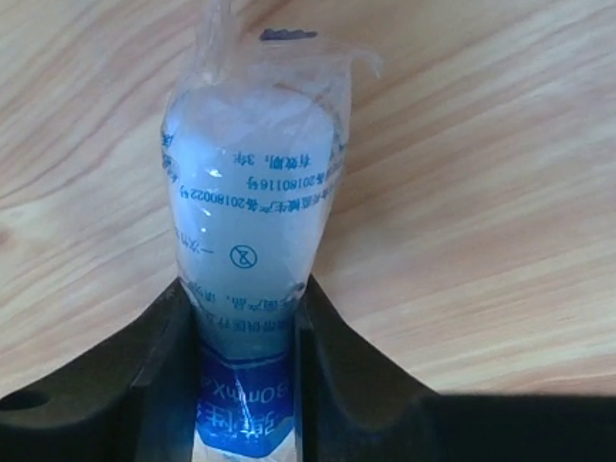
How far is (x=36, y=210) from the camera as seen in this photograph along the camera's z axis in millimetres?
164

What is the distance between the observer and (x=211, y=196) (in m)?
0.103

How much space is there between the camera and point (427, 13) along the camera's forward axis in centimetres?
11.7

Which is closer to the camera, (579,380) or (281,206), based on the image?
(281,206)

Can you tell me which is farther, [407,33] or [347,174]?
[347,174]

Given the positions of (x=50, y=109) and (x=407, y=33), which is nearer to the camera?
(x=407, y=33)

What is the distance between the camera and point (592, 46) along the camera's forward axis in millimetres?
116

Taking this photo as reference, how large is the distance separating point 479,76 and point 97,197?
0.322 feet

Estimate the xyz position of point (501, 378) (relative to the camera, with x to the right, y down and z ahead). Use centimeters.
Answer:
(5.2, 4.0, 17.1)

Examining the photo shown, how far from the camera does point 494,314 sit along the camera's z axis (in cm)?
15.8

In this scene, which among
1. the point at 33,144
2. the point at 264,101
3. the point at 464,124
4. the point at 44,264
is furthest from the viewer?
the point at 44,264

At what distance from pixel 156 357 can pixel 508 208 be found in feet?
0.283

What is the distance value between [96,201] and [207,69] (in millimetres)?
67

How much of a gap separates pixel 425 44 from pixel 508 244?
0.052 metres

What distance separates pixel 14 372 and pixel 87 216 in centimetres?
8.4

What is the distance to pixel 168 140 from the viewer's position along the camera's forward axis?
104 millimetres

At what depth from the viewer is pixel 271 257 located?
0.358ft

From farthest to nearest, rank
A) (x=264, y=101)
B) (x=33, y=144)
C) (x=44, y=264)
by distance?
(x=44, y=264)
(x=33, y=144)
(x=264, y=101)

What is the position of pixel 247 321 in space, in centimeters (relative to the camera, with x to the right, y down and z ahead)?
(-1.2, 1.7, 11.6)

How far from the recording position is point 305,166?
0.101 meters

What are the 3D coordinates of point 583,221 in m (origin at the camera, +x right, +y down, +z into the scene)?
(0.060, -0.002, 0.138)

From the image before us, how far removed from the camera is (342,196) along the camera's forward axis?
144mm

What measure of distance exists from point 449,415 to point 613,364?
0.480 feet
